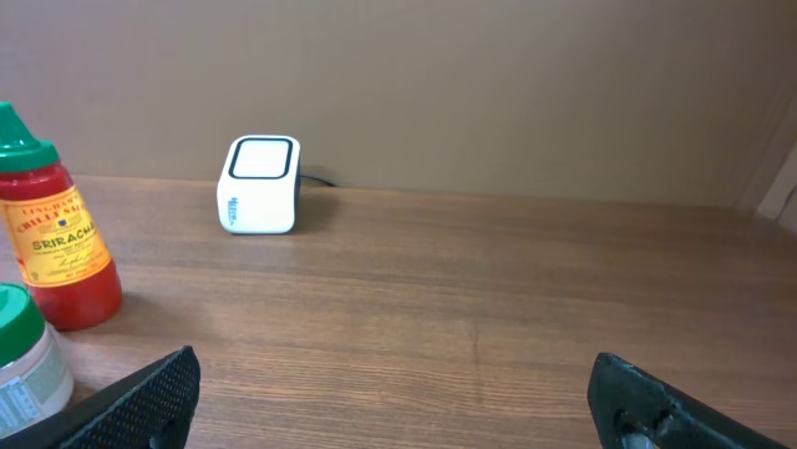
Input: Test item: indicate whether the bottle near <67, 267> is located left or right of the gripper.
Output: I'm going with left.
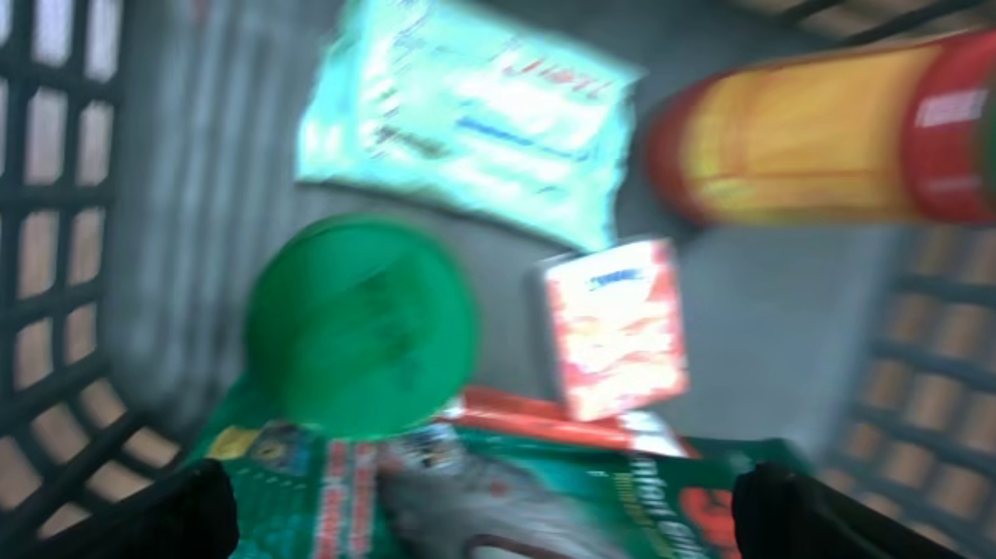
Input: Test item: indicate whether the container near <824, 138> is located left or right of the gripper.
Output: I'm going with right.
